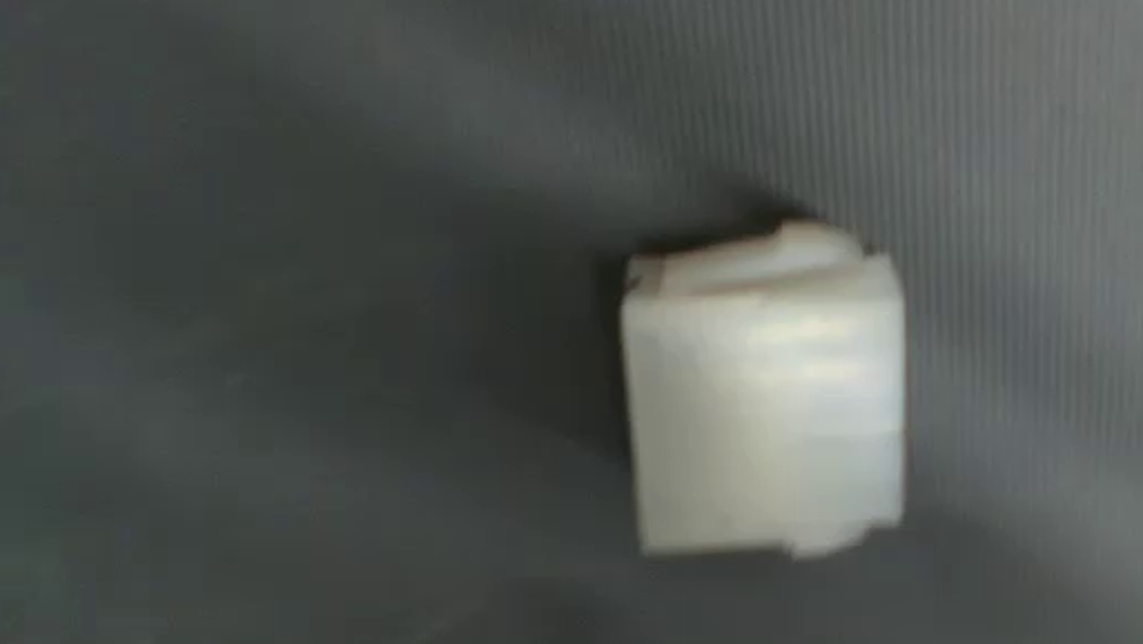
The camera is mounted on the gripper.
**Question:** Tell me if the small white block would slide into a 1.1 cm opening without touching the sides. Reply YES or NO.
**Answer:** NO

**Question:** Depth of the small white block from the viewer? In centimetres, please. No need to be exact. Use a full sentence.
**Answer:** The small white block appears at a camera distance of 12 cm.

